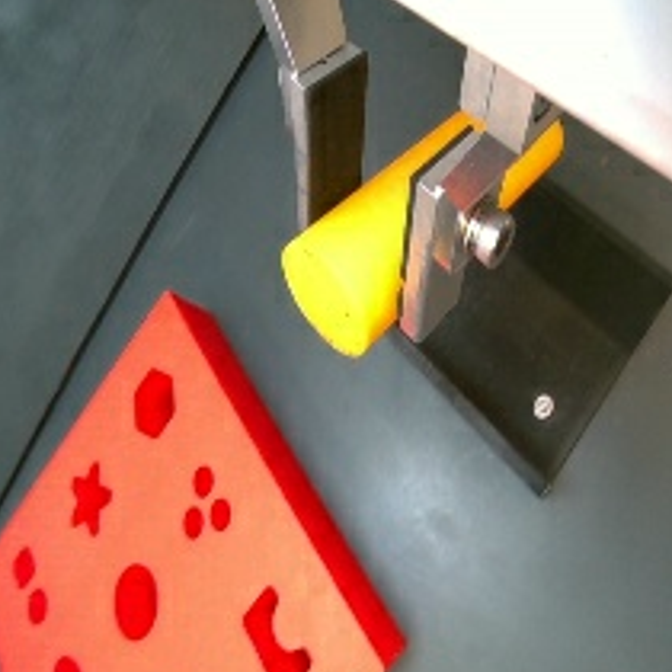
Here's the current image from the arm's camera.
How far is the surface at (571,395) to the surface at (14,382)?
a. 22.2 centimetres b. 42.6 centimetres
Answer:
b.
How far is the surface at (235,478) to the surface at (264,552)?
a. 3.8 centimetres b. 5.5 centimetres
Answer:
a.
How far is the surface at (641,555) to the surface at (670,379)?
a. 7.3 centimetres b. 4.6 centimetres c. 2.9 centimetres
Answer:
a.
Tell me if the surface at (264,552) is beyond 64 centimetres from the camera.
a. Yes b. No
Answer:
b.
Does the camera see the surface at (235,478) at a greater distance than the surface at (14,382)?
a. No b. Yes
Answer:
a.
The surface at (670,379): less than 16 centimetres from camera?
a. Yes b. No
Answer:
b.
is the camera less than 12 centimetres away from the surface at (488,408)
a. Yes b. No
Answer:
b.
what is distance of the surface at (571,395) to the camera
a. 15.6 centimetres b. 8.7 centimetres c. 28.0 centimetres
Answer:
c.
